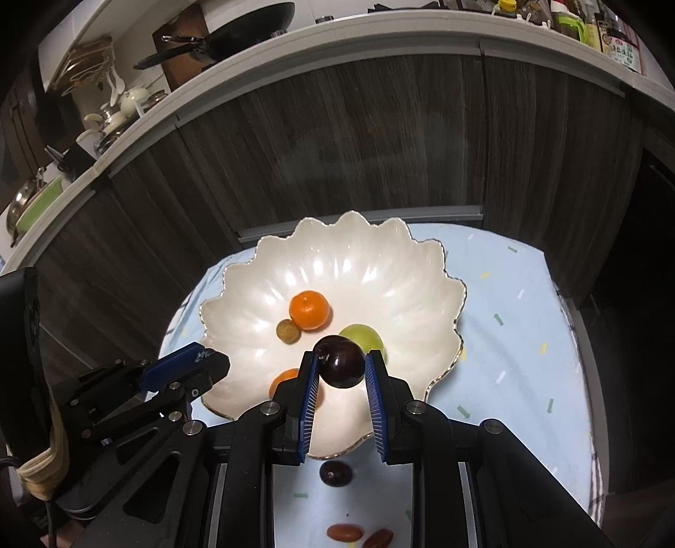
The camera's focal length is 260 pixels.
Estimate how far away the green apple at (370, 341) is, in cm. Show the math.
Actual span ≈ 4.4 cm
Endpoints: (348, 325), (386, 352)
Apparent span = sqrt((386 - 348)^2 + (352 - 325)^2) = 47 px
Depth = focal length * actual span / apparent span = 260 * 4.4 / 47 = 24.3 cm
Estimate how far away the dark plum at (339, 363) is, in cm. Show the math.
Actual span ≈ 2.6 cm
Endpoints: (339, 335), (339, 388)
Apparent span = 388 - 335 = 53 px
Depth = focal length * actual span / apparent span = 260 * 2.6 / 53 = 12.8 cm
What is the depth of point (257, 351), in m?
0.297
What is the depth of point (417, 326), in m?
0.263
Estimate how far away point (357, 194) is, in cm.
49.3
